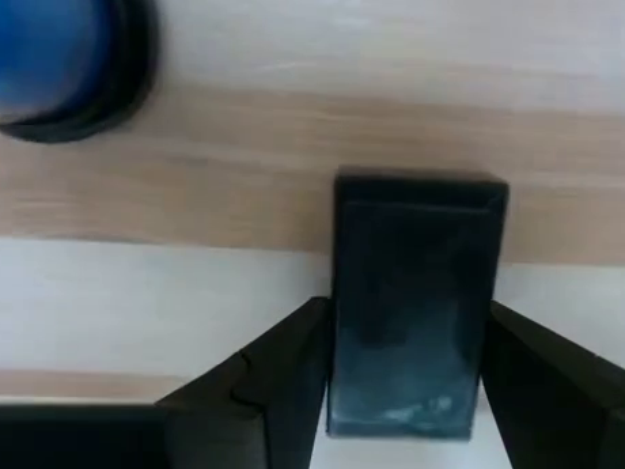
In the left-right direction, how far is the small dark rectangular box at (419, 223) from the fingers (meters)?
Answer:
right by 0.001
Which way and how far, on each of its three axes, should the hand travel to reach the black disc (meters)?
Answer:
left by 0.060, up by 0.050, back by 0.005
Tell me whether the small dark rectangular box is above or below the gripper axis in the wrist view, and how far. Give it in meters.
Answer:
up by 0.028
